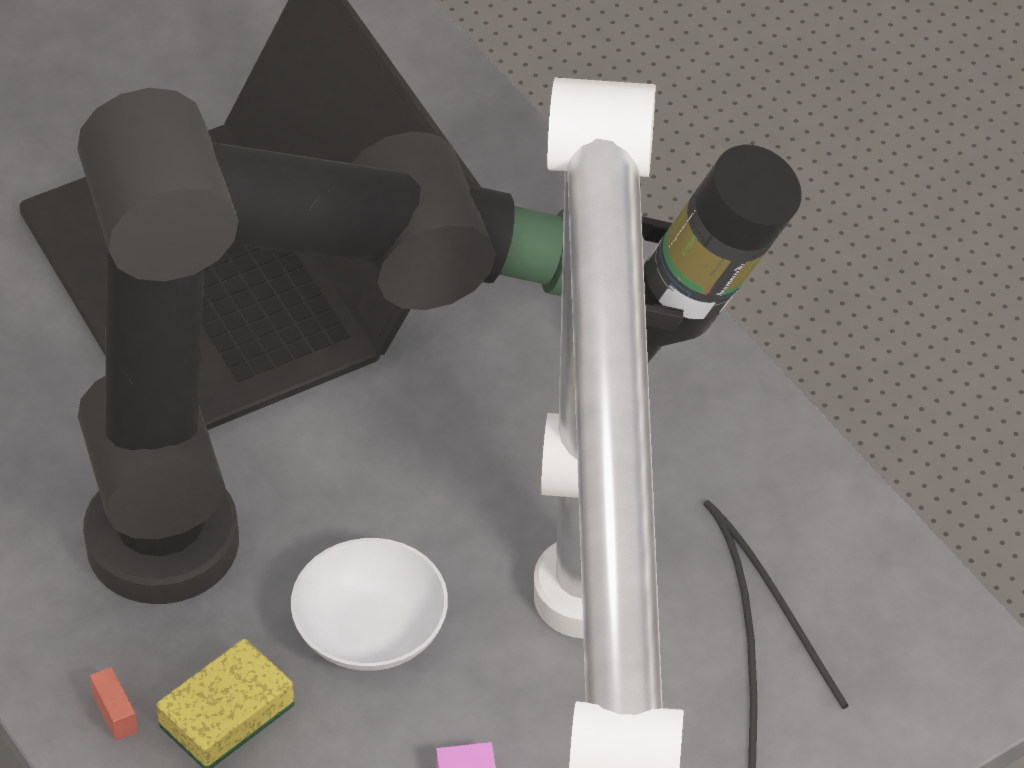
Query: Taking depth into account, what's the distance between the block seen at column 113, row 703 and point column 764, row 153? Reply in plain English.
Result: A string stretched from the block seen at column 113, row 703 to point column 764, row 153 would measure 0.69 m.
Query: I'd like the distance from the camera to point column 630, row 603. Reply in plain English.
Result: The camera depth at point column 630, row 603 is 2.30 m.
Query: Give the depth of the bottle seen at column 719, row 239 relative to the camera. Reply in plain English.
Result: The bottle seen at column 719, row 239 is at a depth of 2.73 m.
